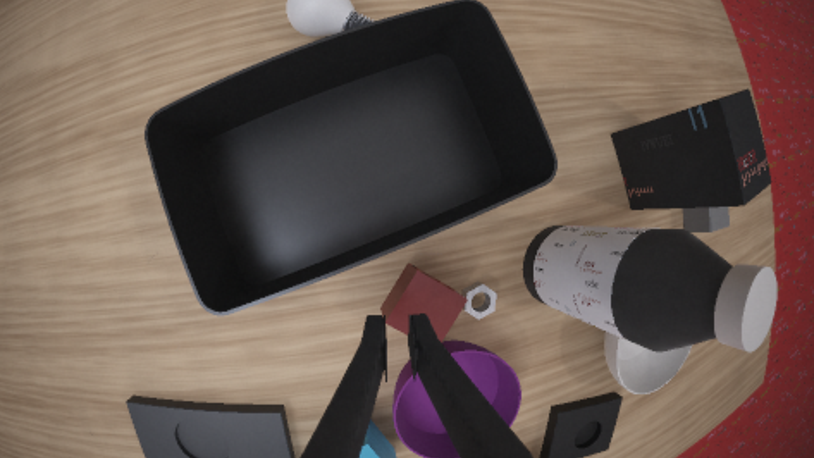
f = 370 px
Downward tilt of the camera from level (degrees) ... 81
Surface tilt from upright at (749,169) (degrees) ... 90
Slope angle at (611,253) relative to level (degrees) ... 90
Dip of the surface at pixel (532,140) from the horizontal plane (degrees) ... 90
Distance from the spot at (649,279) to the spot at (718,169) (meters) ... 0.10
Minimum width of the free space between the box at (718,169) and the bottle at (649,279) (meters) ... 0.05
